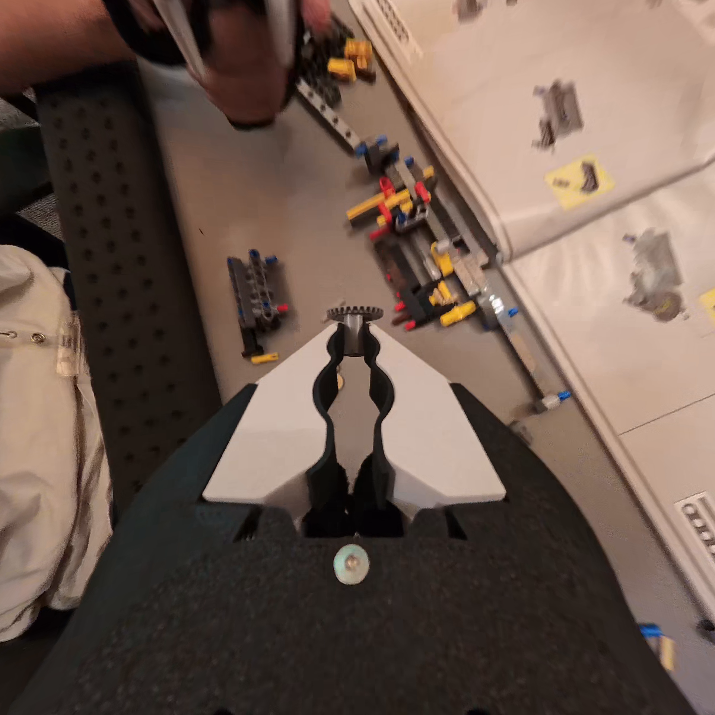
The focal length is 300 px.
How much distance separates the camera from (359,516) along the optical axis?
21.8 centimetres

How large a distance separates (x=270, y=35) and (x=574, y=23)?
0.702 feet

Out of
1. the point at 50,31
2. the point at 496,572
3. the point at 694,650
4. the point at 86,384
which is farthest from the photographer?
the point at 86,384

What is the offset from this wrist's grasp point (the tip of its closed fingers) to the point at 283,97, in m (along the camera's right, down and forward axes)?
(-0.046, -0.148, 0.036)

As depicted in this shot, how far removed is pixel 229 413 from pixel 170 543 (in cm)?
3.4

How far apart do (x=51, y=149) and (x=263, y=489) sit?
379 millimetres

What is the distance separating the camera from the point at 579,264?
200 mm

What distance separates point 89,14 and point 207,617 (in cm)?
36.1

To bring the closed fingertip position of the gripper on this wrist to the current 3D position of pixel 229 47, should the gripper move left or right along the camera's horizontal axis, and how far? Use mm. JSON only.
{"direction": "left", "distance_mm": 62}

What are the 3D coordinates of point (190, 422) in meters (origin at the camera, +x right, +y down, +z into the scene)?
(-0.125, 0.049, 0.225)

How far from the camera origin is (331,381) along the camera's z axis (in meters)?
0.10

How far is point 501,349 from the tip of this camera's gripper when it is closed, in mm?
117

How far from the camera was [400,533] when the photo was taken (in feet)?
0.69

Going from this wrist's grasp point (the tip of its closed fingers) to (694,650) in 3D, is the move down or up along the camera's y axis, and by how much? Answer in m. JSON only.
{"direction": "down", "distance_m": 0.190}

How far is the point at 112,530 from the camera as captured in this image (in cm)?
30.1

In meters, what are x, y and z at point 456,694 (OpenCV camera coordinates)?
(0.012, 0.042, 0.038)

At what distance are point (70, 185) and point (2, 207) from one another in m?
0.16

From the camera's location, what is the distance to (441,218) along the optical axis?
21.7cm

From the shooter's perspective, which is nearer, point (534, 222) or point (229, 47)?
point (229, 47)

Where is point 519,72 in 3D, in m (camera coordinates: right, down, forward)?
(0.115, -0.202, 0.212)

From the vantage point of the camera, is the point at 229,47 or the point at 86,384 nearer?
the point at 229,47

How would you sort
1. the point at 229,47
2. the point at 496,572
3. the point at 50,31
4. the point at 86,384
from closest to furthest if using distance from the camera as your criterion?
the point at 496,572 < the point at 229,47 < the point at 50,31 < the point at 86,384

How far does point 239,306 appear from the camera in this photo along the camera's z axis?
214mm

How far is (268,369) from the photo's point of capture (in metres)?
0.24

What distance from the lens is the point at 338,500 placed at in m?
0.22

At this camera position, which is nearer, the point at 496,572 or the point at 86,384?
the point at 496,572

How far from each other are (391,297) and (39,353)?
327 millimetres
